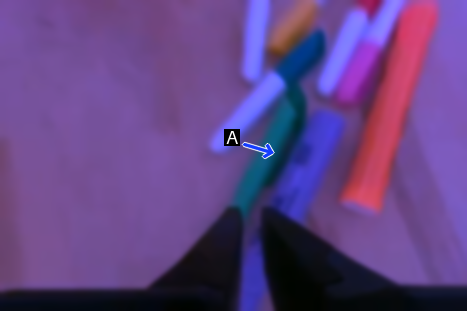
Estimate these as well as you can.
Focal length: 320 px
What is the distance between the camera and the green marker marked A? approx. 6 inches
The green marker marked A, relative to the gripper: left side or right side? right
